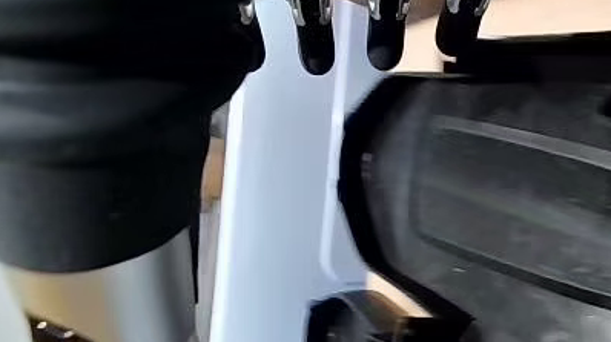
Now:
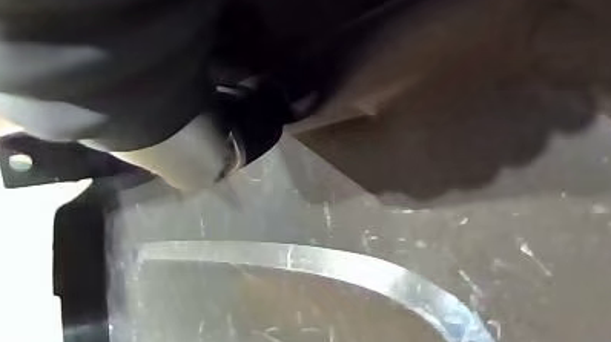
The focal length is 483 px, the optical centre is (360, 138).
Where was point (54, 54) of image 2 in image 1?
moved
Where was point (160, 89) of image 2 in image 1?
on the gripper
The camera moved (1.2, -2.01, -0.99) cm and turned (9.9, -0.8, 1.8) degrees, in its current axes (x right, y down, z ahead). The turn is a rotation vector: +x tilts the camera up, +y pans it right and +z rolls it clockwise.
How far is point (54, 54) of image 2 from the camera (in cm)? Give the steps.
Same point in image 1: it moved, so can't triangulate
Depth ≈ 6.2 cm
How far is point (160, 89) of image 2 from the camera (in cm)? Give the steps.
Same point in image 1: it moves with the camera, so can't triangulate
Depth ≈ 7.7 cm
